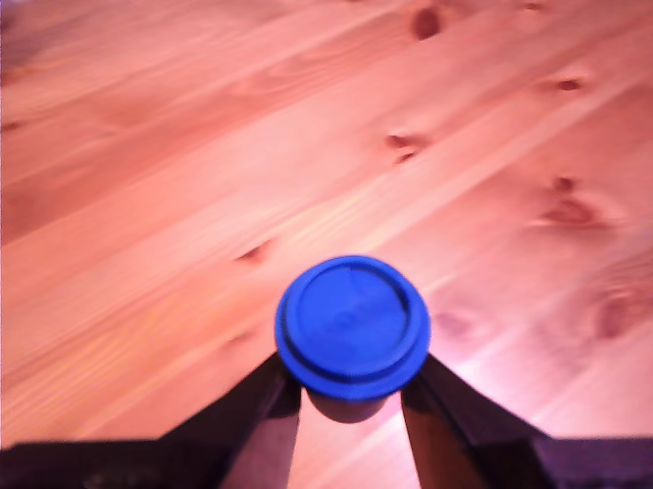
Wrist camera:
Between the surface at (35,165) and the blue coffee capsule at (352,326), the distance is 32.6 centimetres.
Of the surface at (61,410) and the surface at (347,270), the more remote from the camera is the surface at (61,410).
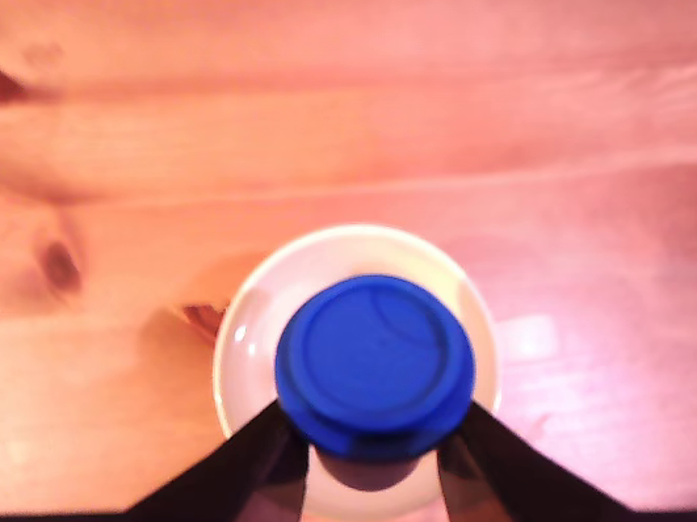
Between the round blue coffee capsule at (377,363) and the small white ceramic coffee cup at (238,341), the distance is 9.0 centimetres.
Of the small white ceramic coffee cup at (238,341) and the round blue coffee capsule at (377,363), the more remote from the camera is the small white ceramic coffee cup.
